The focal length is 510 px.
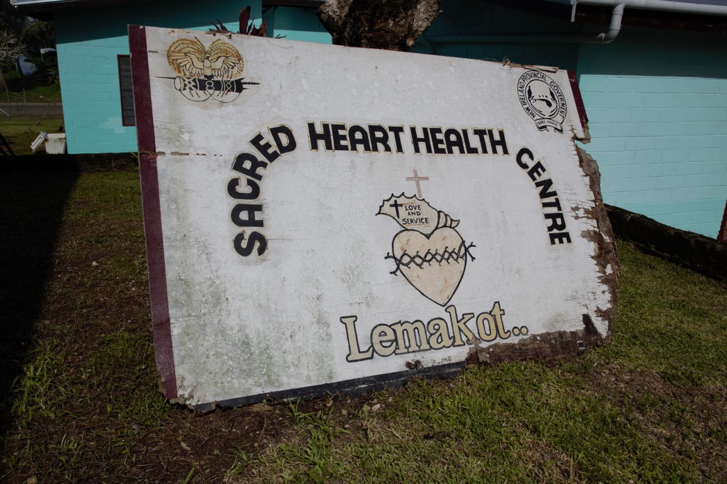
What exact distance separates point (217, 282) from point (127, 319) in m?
1.28

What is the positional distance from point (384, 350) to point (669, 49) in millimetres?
5386

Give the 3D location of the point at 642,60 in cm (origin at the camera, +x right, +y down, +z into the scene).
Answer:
(317, -207, 576)

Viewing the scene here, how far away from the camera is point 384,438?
2395mm

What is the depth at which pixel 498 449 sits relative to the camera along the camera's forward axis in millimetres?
2365

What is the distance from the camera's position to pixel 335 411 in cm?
257

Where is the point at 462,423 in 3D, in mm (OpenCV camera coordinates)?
(492, 907, 2529)

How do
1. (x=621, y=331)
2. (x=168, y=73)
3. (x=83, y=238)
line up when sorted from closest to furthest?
(x=168, y=73), (x=621, y=331), (x=83, y=238)

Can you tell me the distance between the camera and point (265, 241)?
2600mm

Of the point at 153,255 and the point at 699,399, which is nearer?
the point at 153,255

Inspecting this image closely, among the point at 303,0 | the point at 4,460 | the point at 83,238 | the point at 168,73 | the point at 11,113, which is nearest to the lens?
the point at 4,460

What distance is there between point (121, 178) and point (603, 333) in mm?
7545

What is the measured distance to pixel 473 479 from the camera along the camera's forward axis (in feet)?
7.15

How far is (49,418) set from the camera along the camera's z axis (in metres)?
2.42

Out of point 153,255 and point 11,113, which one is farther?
point 11,113

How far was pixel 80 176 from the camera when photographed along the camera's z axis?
830cm

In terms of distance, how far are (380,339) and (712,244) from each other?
13.2 feet

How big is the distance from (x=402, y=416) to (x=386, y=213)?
42.9 inches

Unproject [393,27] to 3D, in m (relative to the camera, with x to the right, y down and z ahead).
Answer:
(0.24, -1.75, 4.12)

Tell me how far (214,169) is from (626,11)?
15.5 ft

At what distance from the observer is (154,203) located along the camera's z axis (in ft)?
8.00

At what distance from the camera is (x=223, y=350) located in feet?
8.00

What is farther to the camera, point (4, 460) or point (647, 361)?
point (647, 361)
